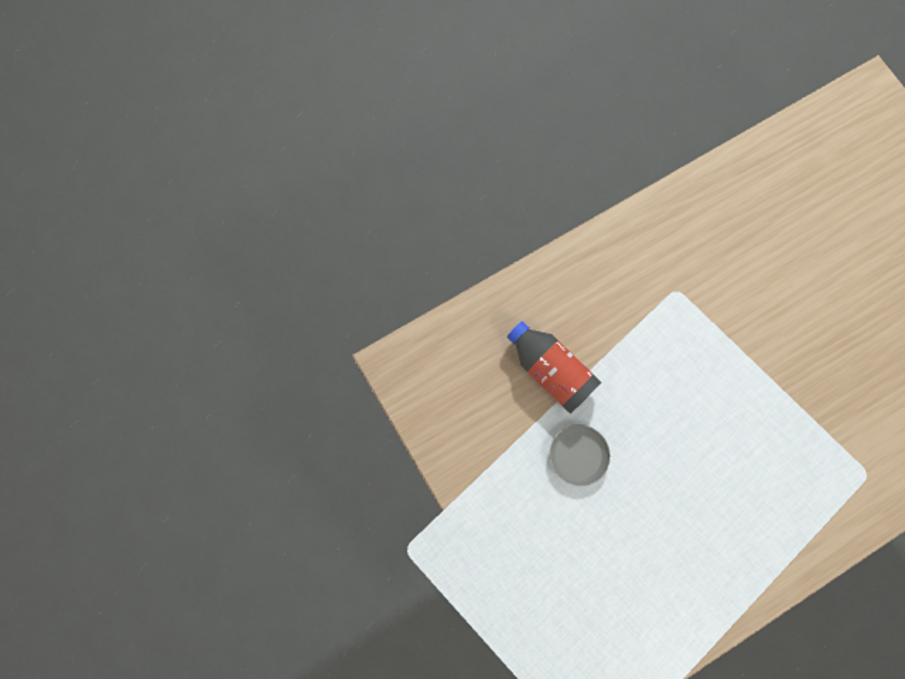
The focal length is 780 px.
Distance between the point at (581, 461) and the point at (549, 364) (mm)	136 mm
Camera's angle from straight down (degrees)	14°
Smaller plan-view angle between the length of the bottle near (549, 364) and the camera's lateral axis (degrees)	45°
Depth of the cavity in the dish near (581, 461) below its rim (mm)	11 mm
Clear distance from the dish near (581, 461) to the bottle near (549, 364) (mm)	14 mm
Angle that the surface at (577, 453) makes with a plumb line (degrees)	90°
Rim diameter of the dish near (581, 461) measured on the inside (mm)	75 mm
